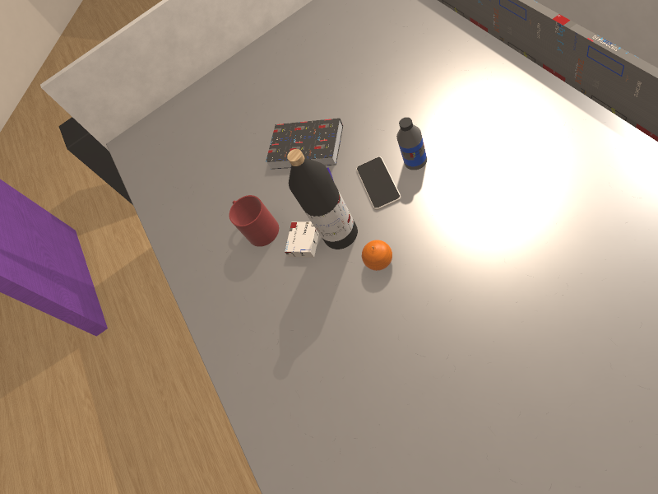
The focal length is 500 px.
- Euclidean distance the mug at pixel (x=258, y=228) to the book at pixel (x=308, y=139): 0.31 m
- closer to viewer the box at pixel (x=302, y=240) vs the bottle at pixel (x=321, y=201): the bottle
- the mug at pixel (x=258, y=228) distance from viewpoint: 1.22 m
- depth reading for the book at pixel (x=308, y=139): 1.36 m
